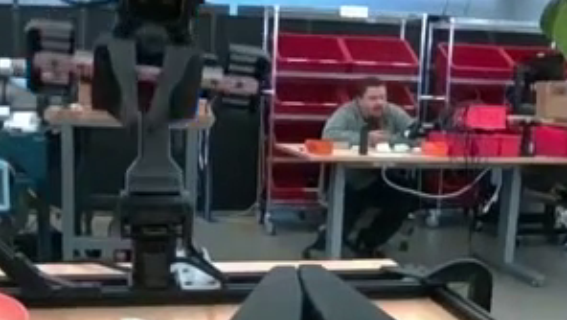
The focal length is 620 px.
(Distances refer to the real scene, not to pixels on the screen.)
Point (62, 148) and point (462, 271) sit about 2.3 m from each other.
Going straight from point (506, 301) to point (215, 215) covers 2.1 m.
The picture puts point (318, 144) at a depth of 3.4 m.
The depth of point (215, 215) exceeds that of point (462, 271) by 3.7 m.
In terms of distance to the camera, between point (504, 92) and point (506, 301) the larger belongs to point (504, 92).
